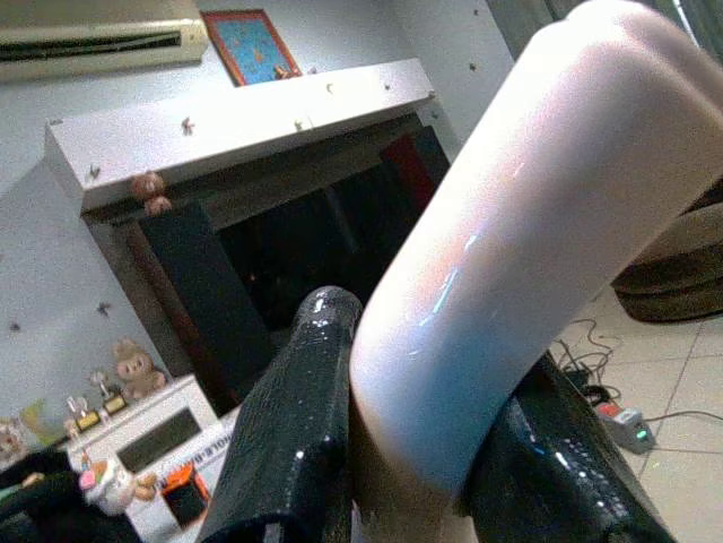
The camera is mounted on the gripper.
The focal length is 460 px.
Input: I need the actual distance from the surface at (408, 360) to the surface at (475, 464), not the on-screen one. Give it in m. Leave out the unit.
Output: 0.019
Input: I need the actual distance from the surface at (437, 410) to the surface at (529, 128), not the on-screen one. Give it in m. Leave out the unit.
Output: 0.039
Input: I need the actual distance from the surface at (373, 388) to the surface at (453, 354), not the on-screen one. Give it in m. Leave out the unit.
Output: 0.013
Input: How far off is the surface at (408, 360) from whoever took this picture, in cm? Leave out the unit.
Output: 6.2
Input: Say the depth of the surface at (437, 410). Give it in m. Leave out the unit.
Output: 0.062
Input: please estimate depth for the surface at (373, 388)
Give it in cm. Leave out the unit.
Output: 6.5
